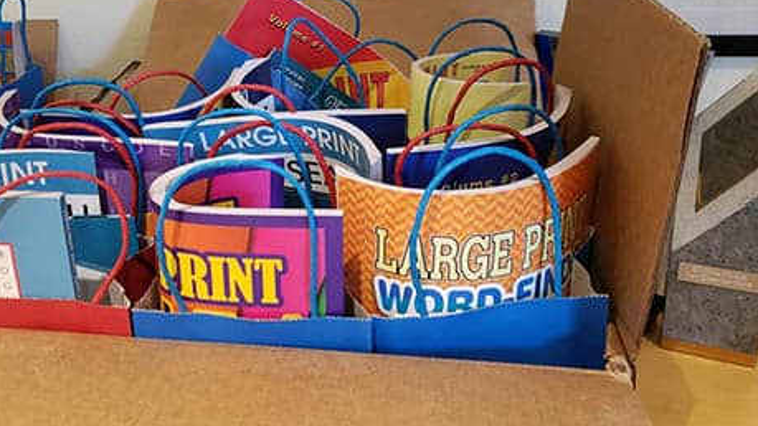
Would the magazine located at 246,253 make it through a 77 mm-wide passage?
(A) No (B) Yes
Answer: A
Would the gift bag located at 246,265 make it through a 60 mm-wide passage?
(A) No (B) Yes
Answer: A
